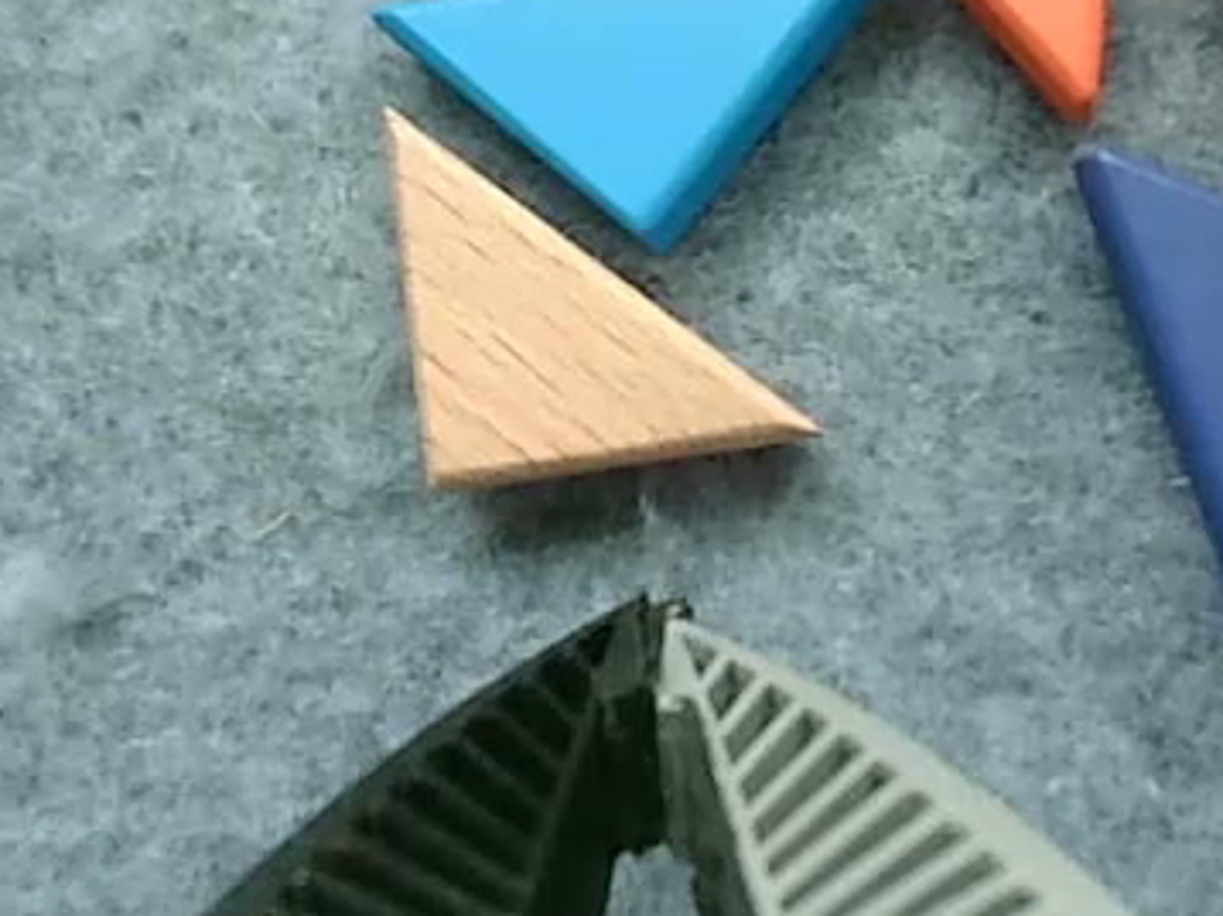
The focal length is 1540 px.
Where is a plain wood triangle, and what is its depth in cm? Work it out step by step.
Pixel: (541, 322)
Edge pixels: (445, 485), (605, 267)
Size in pixels = √((605 - 445)² + (485 - 267)²) = 270 px
Physical size ≈ 2.3 cm
Depth = focal length × physical size / size in pixels = 1540 × 2.3 / 270 = 13.1 cm
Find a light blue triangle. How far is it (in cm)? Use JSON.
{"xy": [657, 63], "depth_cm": 13.4}
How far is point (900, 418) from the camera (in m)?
0.138
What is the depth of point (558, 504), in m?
0.142
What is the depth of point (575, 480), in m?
0.142
